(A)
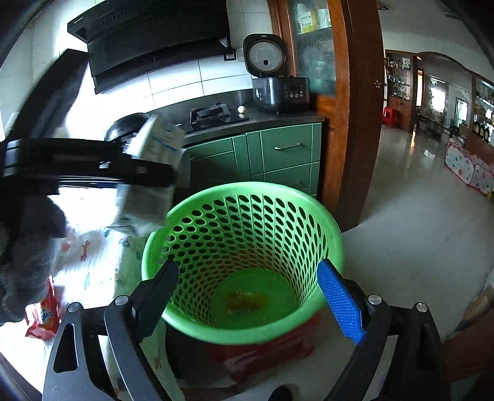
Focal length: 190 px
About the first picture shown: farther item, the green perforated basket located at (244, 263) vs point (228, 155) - Point (228, 155)
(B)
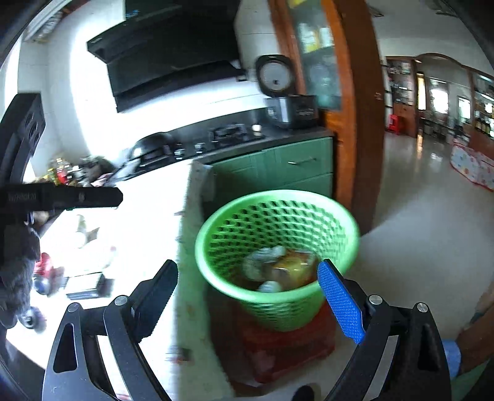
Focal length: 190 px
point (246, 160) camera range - 842 millimetres
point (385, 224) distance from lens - 1224 millimetres
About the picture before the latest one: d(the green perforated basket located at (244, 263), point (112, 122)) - 1221 millimetres
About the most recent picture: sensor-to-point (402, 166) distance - 1949 millimetres
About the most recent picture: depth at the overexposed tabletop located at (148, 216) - 404 millimetres
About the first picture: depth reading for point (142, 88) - 871 millimetres
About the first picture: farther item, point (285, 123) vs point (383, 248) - Point (383, 248)
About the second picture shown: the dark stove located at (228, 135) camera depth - 984 millimetres
